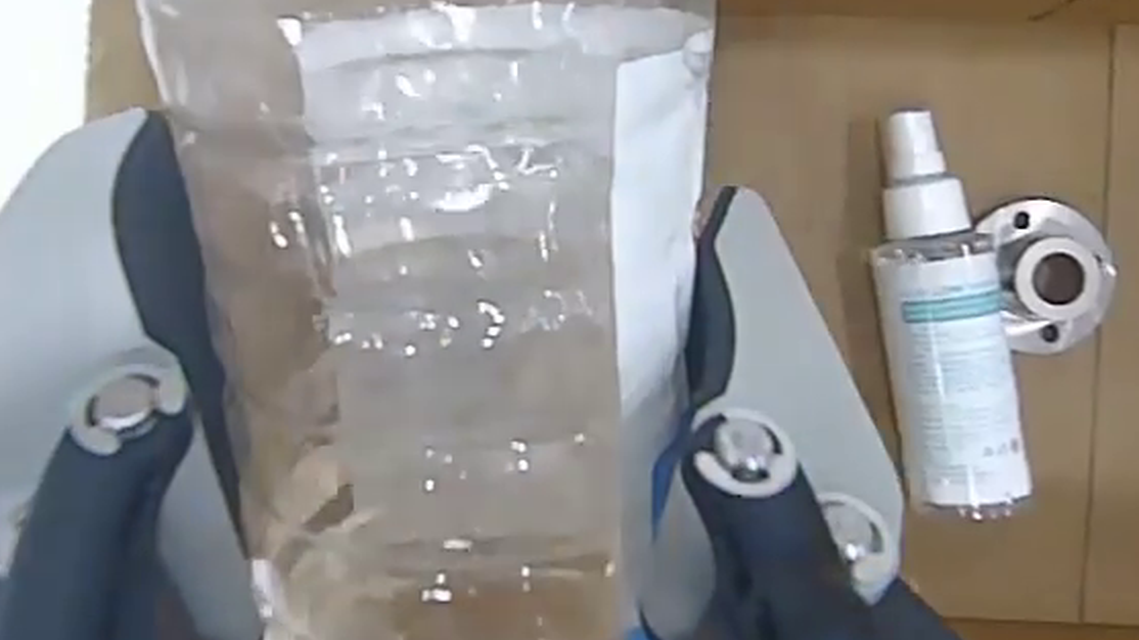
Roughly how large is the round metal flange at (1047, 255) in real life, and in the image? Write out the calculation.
Actual size: about 5.4 cm
Edges: (1032, 198), (1073, 345)
Apparent size = sqrt((1073 - 1032)^2 + (345 - 198)^2) = 153 px
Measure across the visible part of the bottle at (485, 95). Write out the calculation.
Actual size: about 5.8 cm
Edges: (154, 70), (702, 112)
Apparent size = sqrt((702 - 154)^2 + (112 - 70)^2) = 550 px
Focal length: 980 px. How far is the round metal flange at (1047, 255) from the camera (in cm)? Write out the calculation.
Distance = focal length * actual size / apparent size = 980 * 5.4 / 153 = 34.6 cm
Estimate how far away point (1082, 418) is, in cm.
35.3
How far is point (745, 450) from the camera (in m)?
0.090
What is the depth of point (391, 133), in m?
0.094
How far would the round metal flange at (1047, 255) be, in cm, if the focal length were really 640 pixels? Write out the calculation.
Distance = focal length * actual size / apparent size = 640 * 5.4 / 153 = 22.6 cm
